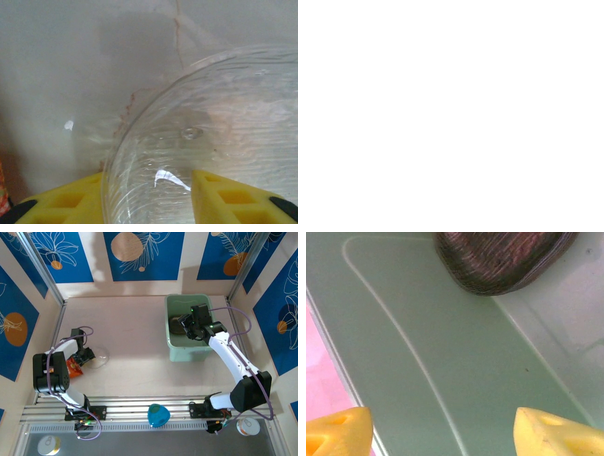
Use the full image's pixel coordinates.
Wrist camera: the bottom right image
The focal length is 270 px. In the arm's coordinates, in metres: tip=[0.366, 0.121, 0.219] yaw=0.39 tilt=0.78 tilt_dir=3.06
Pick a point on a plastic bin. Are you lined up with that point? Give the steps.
Plastic bin: pixel (393, 297)
Where the gripper would land if lowered straight down: (590, 338)
Gap right in the picture ≈ -0.120 m
Gap up in the picture ≈ 0.037 m
Picture right, in the arm's axes = (cos(yaw), sin(yaw)) = (cos(0.39), sin(0.39)) = (0.925, 0.380)
Picture up, in the arm's axes = (-sin(yaw), cos(yaw)) = (-0.380, 0.925)
Move = gap right * picture right + gap up * picture up = -0.120 * (0.925, 0.380) + 0.037 * (-0.380, 0.925) = (-0.125, -0.011) m
New position = tip + move = (0.366, 0.121) + (-0.125, -0.011) = (0.241, 0.110) m
Distance to move = sqrt((-0.125)^2 + (-0.011)^2) = 0.125 m
Lined up (within 0.02 m)? 0.125 >= 0.02, so no
